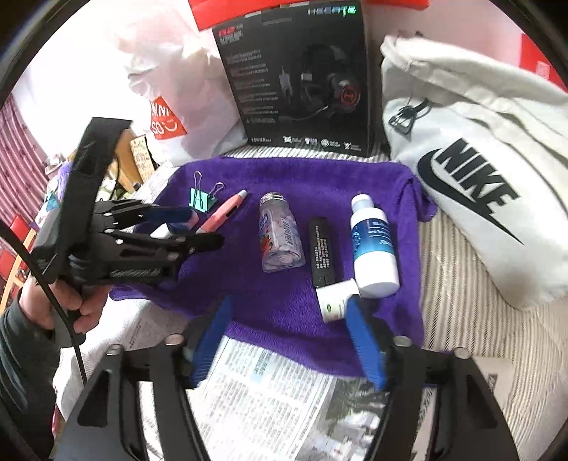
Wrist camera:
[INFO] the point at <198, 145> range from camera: 33.2 cm.
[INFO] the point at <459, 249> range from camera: 18.7 cm.
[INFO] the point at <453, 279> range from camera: 17.1 cm.
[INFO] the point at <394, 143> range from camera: 24.3 cm.
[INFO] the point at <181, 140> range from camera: 31.0 cm.
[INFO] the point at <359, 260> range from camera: 16.9 cm.
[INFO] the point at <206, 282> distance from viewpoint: 21.8 cm.
